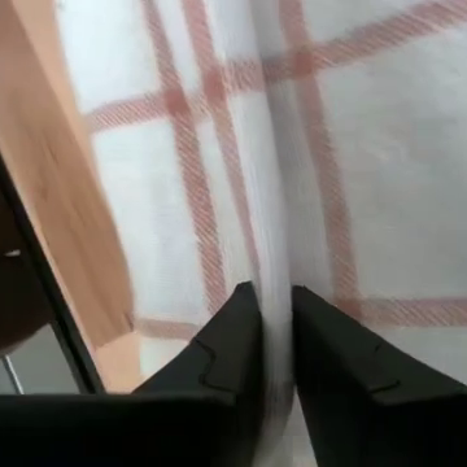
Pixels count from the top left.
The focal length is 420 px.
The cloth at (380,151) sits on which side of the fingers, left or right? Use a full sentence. Measured against the claw, the cloth at (380,151) lies right.
